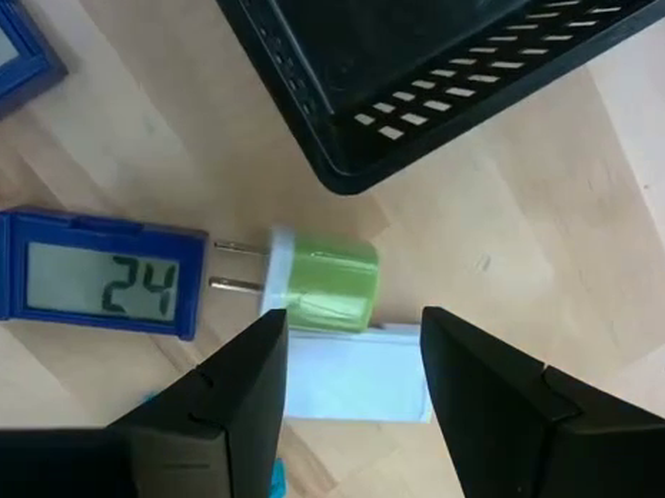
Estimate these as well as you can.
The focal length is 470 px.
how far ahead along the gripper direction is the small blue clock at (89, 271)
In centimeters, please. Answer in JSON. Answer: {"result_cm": 4.5}
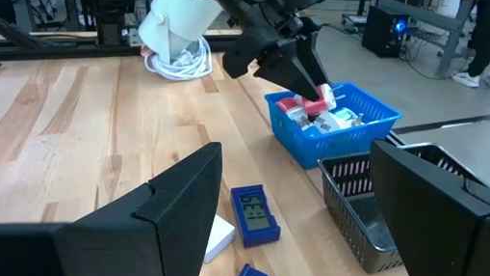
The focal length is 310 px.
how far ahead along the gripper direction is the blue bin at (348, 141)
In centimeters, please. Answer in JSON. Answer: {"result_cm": 24.7}
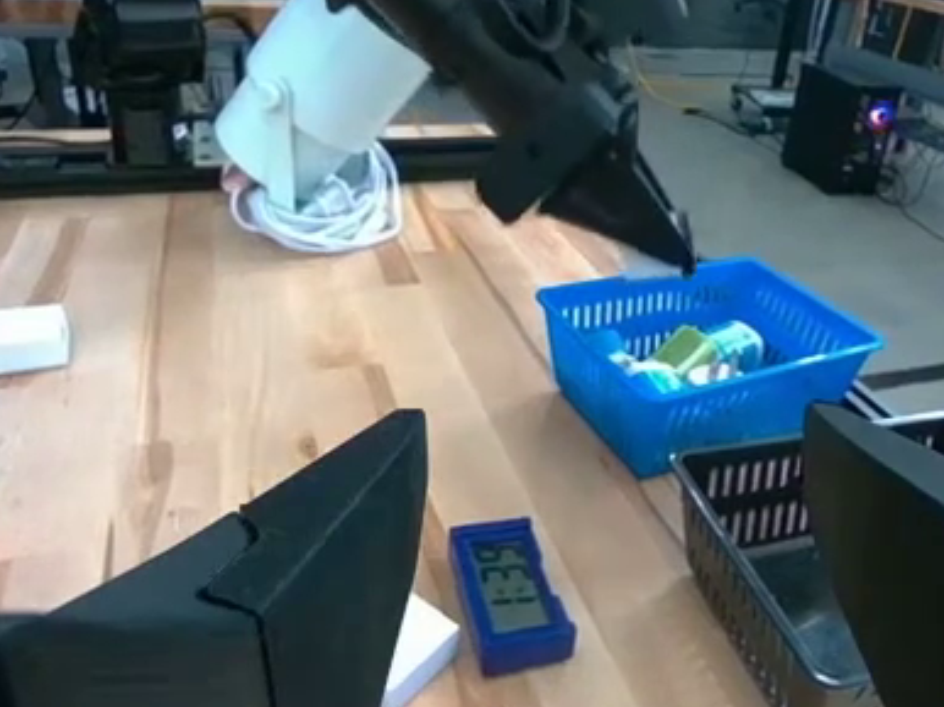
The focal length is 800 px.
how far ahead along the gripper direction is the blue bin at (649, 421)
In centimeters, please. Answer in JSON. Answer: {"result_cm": 23.0}
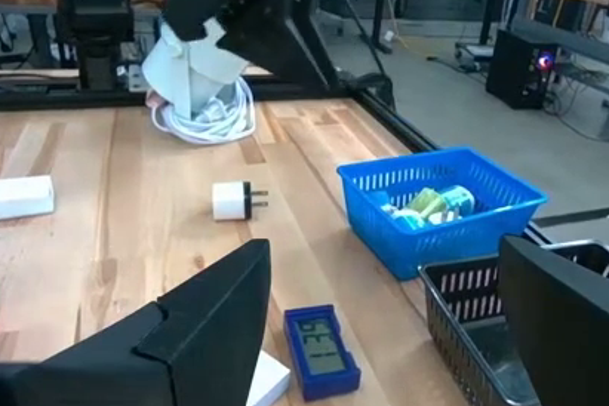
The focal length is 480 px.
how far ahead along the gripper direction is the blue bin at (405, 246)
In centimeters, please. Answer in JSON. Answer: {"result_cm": 23.0}
